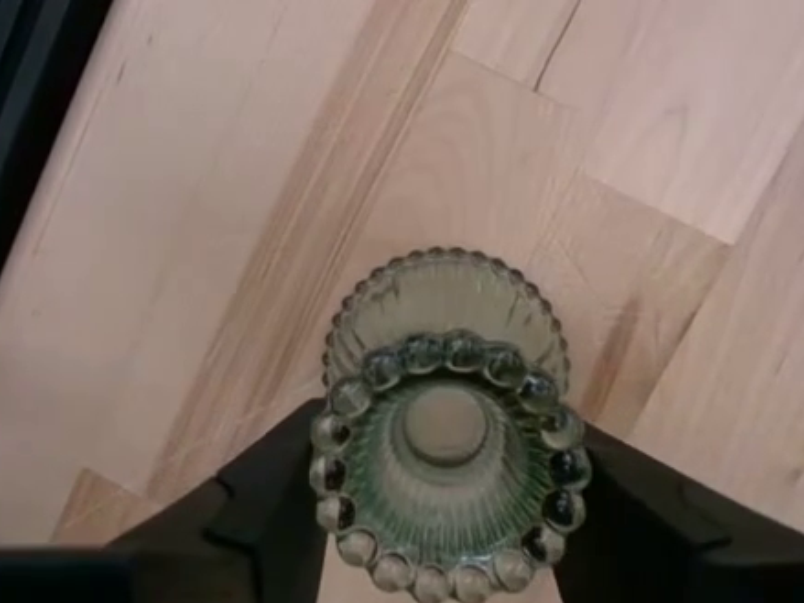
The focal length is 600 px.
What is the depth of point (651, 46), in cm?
15.6
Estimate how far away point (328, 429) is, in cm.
8.0
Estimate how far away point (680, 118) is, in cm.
15.7
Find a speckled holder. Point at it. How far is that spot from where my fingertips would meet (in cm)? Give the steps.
Where the fingertips would meet: at (438, 431), depth ≈ 10.9 cm
Speckled holder: at (449, 468), depth ≈ 8.8 cm
Ahead = object depth - fingertip depth = 8.8 - 10.9 = -2.1 cm
Right of the fingertips ≈ 0.0 cm
Down from the fingertips ≈ 0.2 cm
Straight-line distance = √(ahead² + right² + down²) = √((-2.1)² + 0.0² + 0.2²) = 2.1 cm
